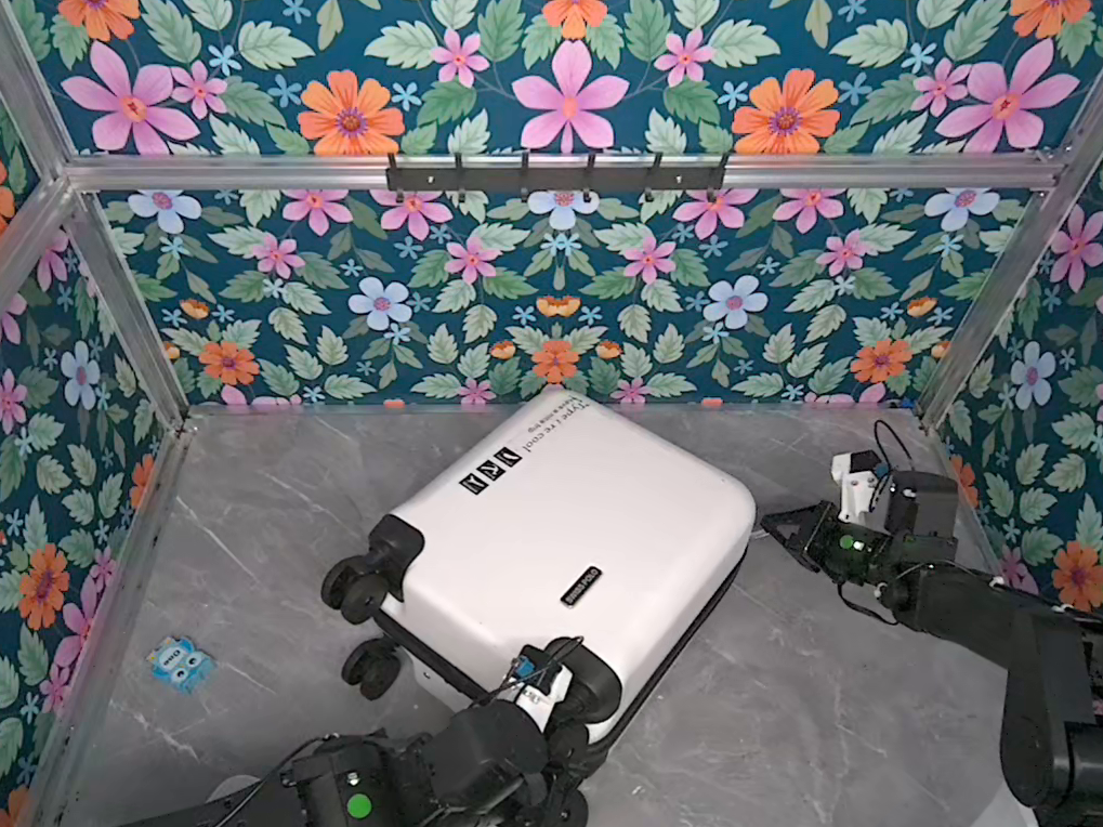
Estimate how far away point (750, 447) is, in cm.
118.8
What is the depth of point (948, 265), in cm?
106.7
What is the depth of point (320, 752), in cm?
54.9
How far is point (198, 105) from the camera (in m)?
0.89
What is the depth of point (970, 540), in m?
1.13
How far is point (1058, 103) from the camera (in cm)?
89.4
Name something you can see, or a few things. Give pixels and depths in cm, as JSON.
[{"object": "black hook rail", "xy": [441, 173], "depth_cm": 92.9}]
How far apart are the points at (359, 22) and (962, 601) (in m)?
0.80
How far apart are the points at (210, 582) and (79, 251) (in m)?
0.45
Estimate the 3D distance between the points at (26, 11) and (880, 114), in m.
0.93
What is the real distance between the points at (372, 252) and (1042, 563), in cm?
96.2
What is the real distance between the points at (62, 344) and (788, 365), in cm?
100.1
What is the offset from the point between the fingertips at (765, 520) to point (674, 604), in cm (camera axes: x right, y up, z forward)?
-14.6, -7.6, -17.2
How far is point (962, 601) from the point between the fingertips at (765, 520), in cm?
31.8
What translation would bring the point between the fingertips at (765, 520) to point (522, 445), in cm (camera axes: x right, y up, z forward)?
-29.7, 8.7, -7.3
